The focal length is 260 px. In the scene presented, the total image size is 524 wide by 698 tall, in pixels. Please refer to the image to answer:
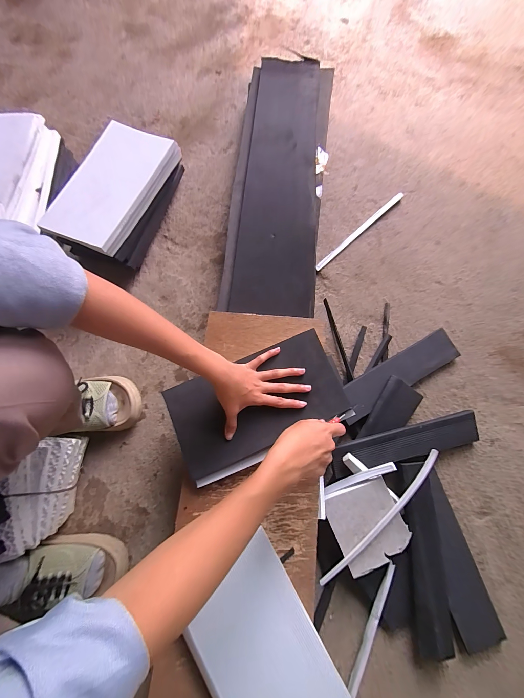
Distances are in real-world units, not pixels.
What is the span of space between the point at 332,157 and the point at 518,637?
3.331ft

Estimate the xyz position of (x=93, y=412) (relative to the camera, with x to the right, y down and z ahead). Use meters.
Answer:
(-0.309, 0.117, 0.472)

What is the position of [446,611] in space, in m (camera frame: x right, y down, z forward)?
(0.302, 0.431, 0.420)

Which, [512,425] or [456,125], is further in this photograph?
[456,125]

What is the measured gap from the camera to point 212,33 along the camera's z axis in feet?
2.566

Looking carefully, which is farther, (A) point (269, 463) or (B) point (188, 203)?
(B) point (188, 203)

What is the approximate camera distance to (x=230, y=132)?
684 mm

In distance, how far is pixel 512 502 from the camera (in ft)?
1.522

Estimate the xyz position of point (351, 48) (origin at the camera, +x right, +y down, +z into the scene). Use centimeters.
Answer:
(26.4, -88.4, 75.4)

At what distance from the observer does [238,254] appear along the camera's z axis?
0.532 m

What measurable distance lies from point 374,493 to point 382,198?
0.644m

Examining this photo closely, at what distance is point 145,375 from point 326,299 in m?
0.425

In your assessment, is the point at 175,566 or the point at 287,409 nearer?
the point at 175,566

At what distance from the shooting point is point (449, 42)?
30.11 inches

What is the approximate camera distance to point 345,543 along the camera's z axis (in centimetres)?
41.7

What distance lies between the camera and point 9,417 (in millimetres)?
201

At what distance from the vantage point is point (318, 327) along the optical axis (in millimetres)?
484

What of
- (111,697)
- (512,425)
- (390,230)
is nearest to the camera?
(111,697)

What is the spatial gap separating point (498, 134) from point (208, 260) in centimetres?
83.7

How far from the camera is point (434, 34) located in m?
0.772

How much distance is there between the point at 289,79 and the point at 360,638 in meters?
1.174

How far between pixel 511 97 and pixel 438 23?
1.135ft

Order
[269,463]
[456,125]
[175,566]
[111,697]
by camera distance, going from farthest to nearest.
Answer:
[456,125], [269,463], [175,566], [111,697]
